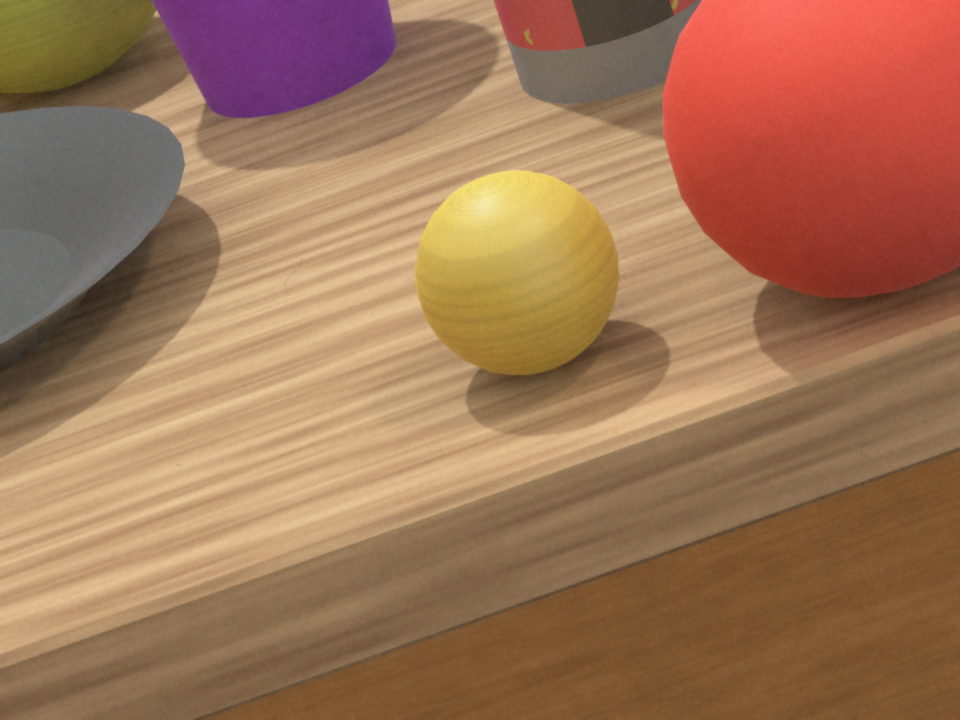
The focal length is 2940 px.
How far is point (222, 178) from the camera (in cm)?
77.0
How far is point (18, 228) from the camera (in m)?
0.77
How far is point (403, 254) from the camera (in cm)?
69.5
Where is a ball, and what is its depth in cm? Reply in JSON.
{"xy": [517, 272], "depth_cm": 59.6}
